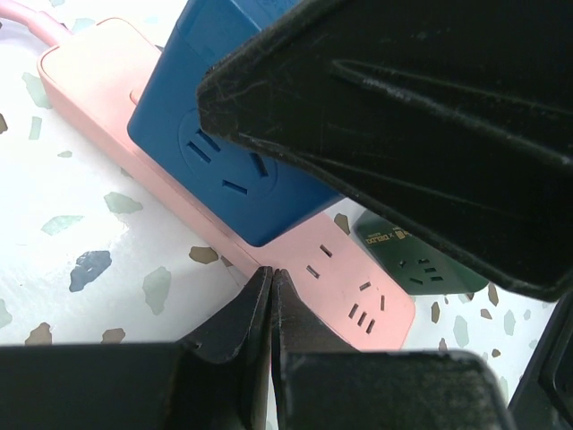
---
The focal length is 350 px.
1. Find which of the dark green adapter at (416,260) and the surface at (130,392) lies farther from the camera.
The dark green adapter at (416,260).
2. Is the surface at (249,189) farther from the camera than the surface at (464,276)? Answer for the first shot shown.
No.
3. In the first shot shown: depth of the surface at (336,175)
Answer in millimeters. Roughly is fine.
73mm.
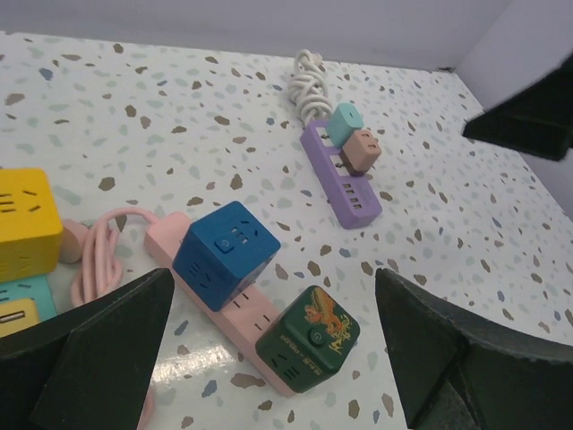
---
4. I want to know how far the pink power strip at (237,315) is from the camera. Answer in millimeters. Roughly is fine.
307mm.
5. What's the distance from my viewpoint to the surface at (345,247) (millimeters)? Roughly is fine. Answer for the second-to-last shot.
174mm.
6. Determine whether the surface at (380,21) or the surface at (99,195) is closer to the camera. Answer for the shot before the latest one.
The surface at (380,21).
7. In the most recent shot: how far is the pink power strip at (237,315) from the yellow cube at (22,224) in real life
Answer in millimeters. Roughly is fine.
173mm.
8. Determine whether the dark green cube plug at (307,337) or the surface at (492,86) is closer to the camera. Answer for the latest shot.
The dark green cube plug at (307,337).
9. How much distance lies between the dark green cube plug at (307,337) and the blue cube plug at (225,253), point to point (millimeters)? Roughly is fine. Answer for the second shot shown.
87mm.
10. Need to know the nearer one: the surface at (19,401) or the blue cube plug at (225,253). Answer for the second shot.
The surface at (19,401).
